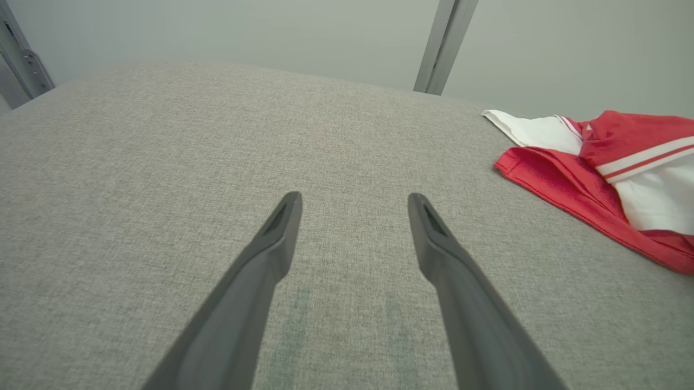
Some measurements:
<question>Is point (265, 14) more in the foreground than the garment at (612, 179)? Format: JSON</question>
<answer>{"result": false}</answer>
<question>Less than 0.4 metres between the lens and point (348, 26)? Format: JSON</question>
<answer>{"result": false}</answer>
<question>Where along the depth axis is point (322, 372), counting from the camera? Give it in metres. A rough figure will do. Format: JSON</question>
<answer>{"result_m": 0.12}</answer>
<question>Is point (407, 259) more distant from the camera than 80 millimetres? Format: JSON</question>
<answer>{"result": true}</answer>
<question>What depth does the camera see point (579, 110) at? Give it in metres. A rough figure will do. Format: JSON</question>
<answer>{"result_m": 0.67}</answer>
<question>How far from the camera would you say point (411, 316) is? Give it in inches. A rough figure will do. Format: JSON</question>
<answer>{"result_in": 6}</answer>
